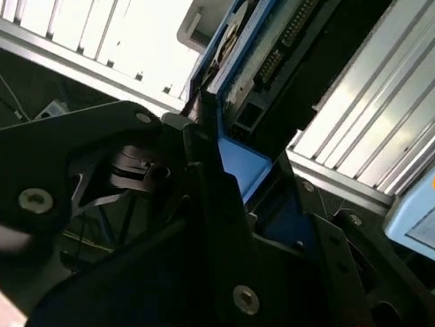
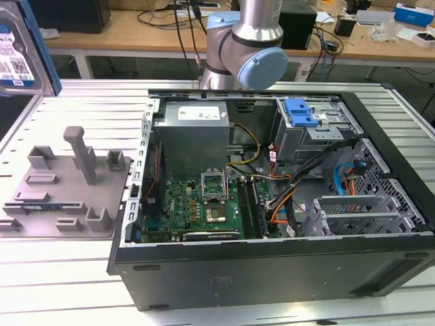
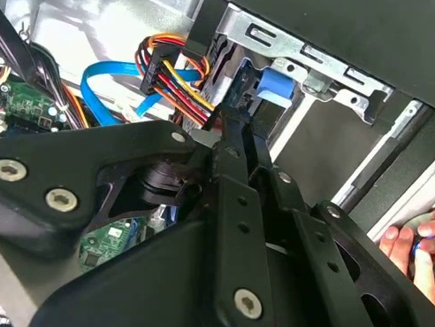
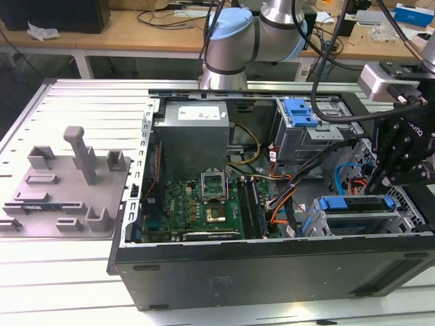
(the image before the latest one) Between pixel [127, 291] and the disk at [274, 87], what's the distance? 12 centimetres
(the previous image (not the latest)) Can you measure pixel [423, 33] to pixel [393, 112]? 4 centimetres
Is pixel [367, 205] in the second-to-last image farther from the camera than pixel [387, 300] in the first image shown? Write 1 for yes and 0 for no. 1
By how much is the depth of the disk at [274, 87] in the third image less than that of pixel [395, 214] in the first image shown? 38 centimetres
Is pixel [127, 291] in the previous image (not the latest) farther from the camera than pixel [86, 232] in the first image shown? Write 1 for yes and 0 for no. 0
